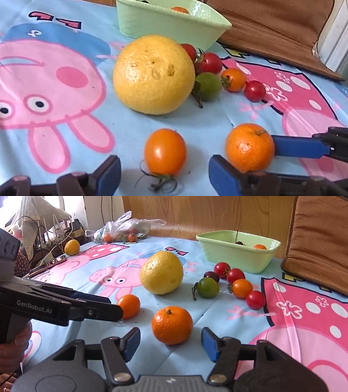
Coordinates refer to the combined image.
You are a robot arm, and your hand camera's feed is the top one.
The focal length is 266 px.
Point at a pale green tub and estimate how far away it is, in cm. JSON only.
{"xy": [166, 22], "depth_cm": 34.1}
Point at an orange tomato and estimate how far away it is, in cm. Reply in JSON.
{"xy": [165, 152], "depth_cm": 17.0}
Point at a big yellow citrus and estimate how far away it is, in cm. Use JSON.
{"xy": [154, 73], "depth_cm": 19.8}
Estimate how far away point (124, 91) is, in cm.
20.6
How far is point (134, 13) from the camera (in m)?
0.330
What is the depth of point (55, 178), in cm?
15.0
